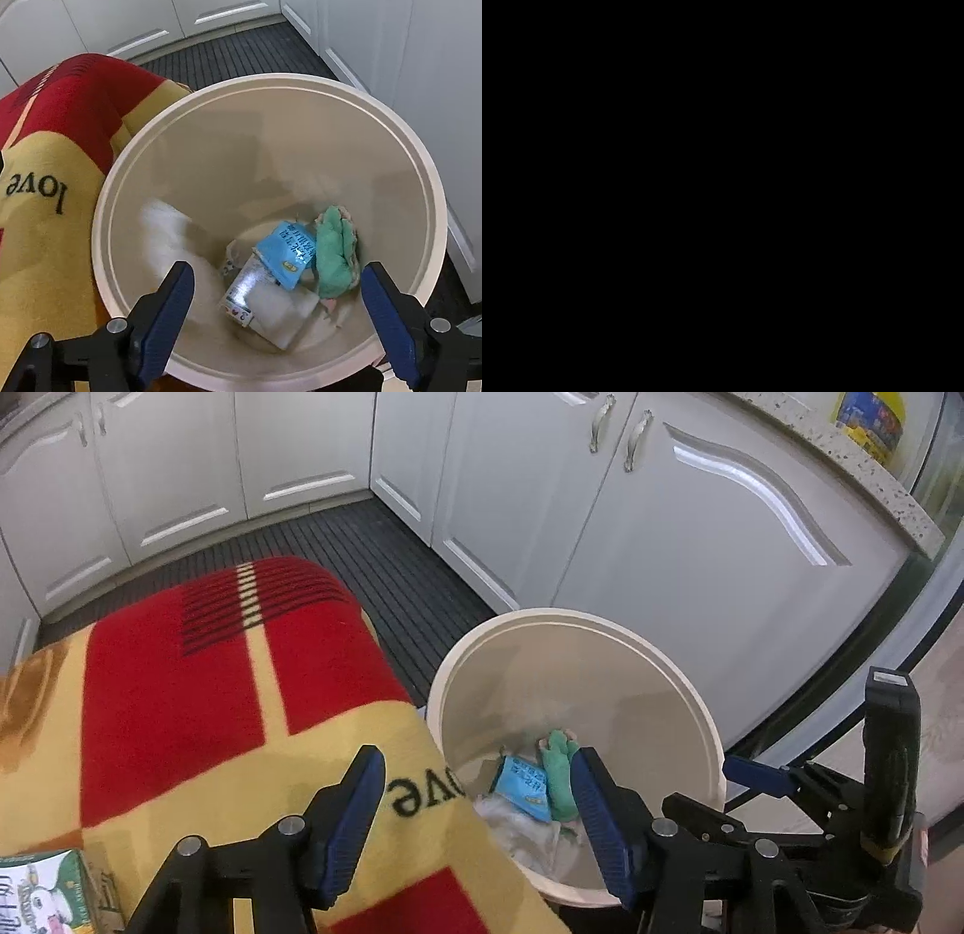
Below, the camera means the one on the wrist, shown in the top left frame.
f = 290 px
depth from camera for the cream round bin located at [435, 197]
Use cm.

16.3 centimetres

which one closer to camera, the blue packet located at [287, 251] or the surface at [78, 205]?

The surface at [78, 205]

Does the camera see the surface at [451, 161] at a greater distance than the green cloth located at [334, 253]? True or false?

True

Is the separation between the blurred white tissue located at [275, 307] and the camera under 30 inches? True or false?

True

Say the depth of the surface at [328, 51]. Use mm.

806 millimetres

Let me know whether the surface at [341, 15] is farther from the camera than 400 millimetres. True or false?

True

